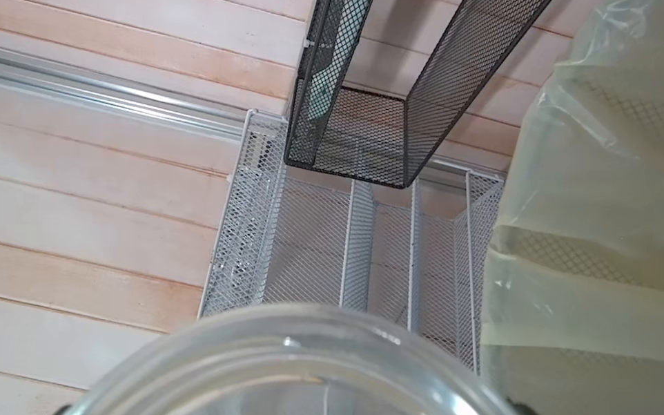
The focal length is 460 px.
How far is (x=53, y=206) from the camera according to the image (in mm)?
550

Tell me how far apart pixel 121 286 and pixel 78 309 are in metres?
0.049

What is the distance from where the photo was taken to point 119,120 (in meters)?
0.616

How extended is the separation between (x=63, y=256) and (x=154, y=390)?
522 millimetres

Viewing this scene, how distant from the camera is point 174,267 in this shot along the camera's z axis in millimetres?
552

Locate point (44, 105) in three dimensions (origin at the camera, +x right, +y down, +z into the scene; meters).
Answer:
(-0.398, -0.132, 0.600)

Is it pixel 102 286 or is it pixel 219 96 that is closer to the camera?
pixel 102 286

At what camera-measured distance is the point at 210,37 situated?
537 millimetres

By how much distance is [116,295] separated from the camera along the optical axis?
52.6 centimetres

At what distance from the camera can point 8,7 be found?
1.725 ft

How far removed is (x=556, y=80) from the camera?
8.80 inches

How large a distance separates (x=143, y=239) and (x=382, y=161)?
303mm

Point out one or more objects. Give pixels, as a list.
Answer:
- clear jar (293, 406)

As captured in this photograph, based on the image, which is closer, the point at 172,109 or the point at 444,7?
the point at 444,7

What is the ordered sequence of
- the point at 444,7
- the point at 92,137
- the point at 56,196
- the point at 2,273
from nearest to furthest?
the point at 444,7, the point at 2,273, the point at 56,196, the point at 92,137

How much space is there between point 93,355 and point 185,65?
339 mm

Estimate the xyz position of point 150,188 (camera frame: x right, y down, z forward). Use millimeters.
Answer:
(-239, -25, 587)

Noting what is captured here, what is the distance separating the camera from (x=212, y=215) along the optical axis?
590mm
